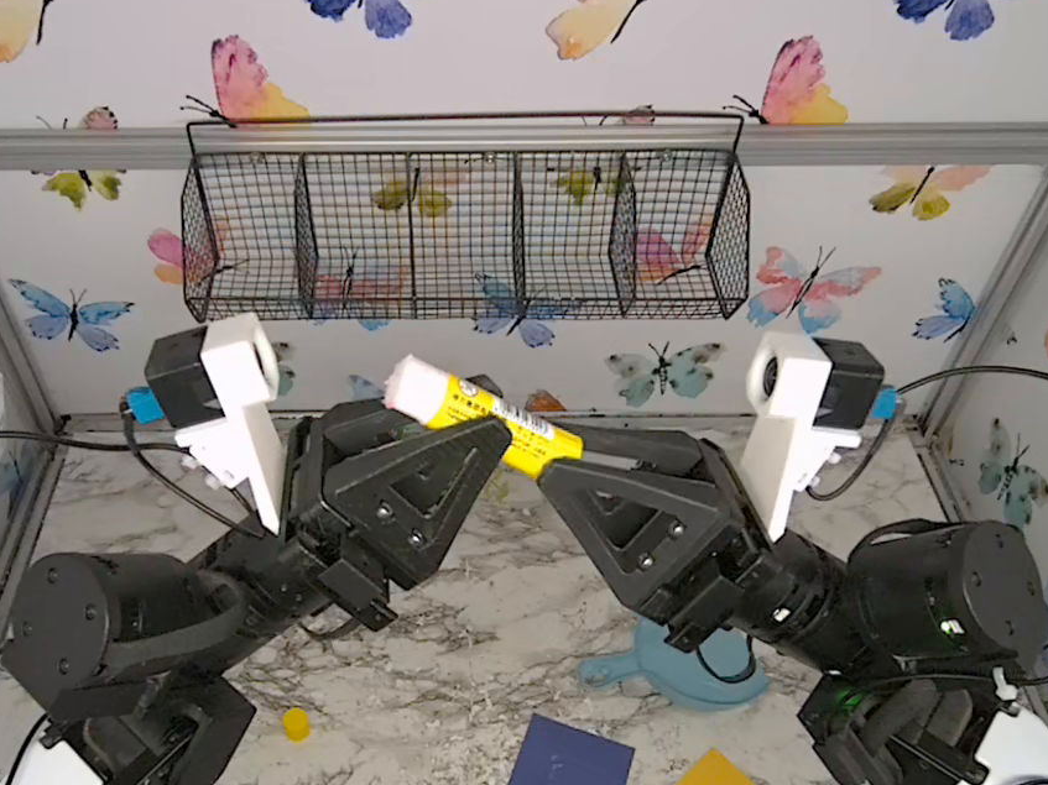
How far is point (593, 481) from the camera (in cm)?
41.1
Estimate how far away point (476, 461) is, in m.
0.405
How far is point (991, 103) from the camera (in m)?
0.941
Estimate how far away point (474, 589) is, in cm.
107.2
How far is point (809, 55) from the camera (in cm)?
91.1
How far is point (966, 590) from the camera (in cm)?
39.1
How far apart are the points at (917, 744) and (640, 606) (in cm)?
16.1
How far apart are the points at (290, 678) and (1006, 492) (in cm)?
87.8
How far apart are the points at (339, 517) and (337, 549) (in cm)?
1.4
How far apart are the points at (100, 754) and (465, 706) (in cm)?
56.4
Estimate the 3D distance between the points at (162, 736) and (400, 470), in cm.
18.4
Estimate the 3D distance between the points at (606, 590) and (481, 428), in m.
0.707
